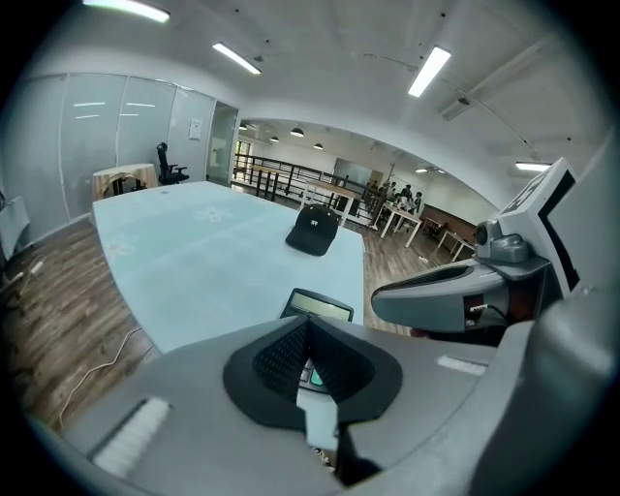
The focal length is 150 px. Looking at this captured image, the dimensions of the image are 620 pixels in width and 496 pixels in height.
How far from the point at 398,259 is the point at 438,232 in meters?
4.671

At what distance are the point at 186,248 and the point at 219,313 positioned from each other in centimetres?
21.7

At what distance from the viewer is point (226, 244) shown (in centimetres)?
37.5

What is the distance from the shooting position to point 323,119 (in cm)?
289.7

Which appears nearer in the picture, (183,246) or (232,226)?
(183,246)

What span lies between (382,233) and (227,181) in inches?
190.68

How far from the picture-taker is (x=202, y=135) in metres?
2.598

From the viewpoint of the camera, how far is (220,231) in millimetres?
424

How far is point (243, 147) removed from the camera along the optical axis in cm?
500.2

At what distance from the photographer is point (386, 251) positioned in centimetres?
260.1

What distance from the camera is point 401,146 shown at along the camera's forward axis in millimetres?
2641

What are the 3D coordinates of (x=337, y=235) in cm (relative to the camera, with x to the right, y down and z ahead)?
(13.1, -4.3, 64.8)

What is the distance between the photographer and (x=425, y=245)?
12.861ft

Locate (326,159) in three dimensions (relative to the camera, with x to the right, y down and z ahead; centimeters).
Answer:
(64.6, -302.3, 466.6)

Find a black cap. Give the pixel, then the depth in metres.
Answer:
(312,230), 0.508 metres

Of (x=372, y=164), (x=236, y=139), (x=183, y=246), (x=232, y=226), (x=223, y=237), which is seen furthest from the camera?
(x=372, y=164)

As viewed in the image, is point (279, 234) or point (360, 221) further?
point (360, 221)

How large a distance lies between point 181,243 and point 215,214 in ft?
0.751
